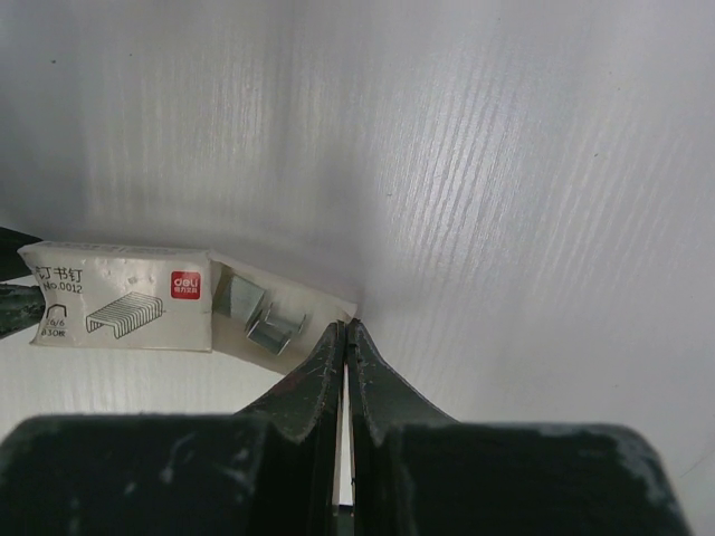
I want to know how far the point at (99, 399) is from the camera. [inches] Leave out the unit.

6.6

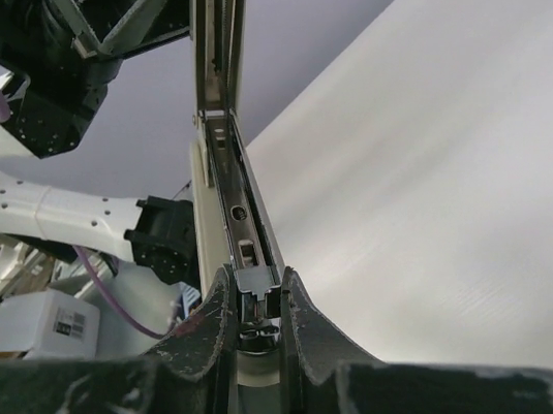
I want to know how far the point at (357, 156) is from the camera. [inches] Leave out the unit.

20.7

